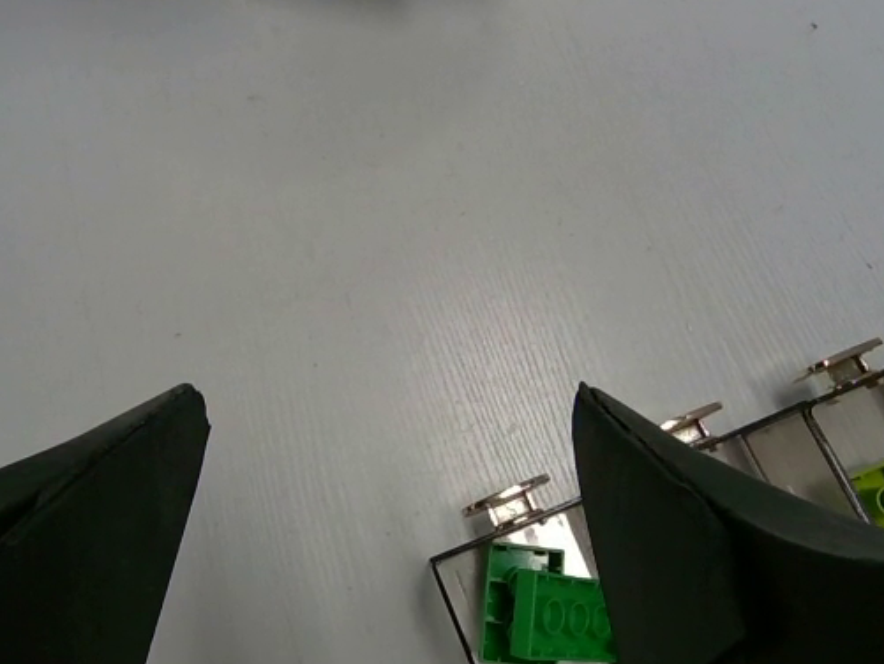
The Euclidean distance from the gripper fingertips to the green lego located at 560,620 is 6.6 inches.
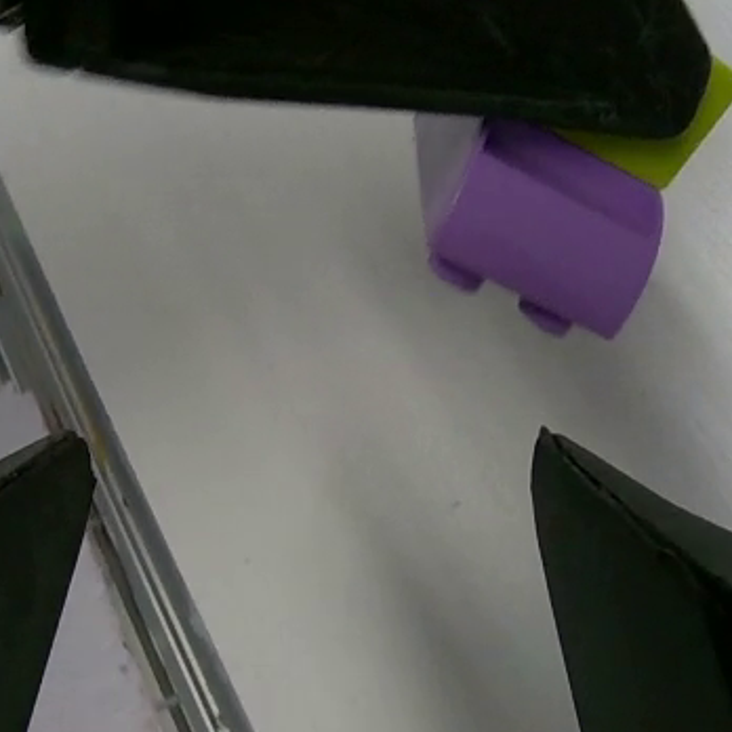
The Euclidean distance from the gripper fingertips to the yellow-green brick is 2.9 inches.
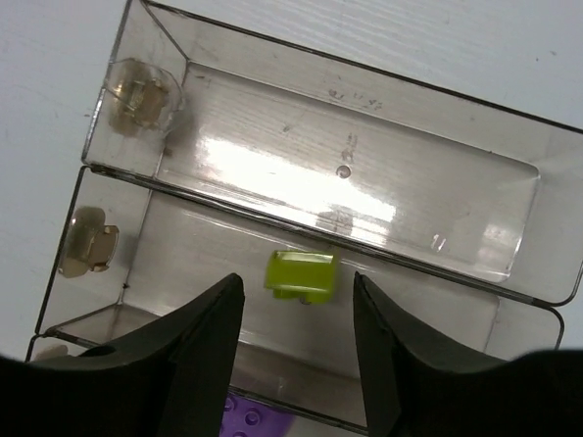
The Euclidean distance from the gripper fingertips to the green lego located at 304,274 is 2.4 inches.
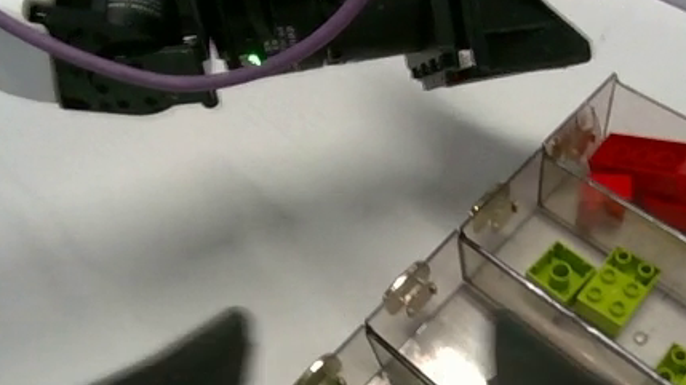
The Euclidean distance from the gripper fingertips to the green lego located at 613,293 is 10.9 inches.
